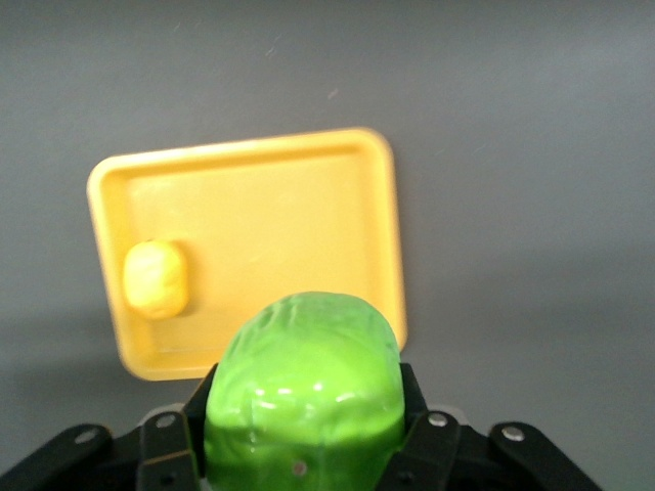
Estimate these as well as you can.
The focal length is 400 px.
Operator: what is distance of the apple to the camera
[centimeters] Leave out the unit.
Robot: 12.1
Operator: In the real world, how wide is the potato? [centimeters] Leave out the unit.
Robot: 6.8
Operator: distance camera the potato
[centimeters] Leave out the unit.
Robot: 41.9
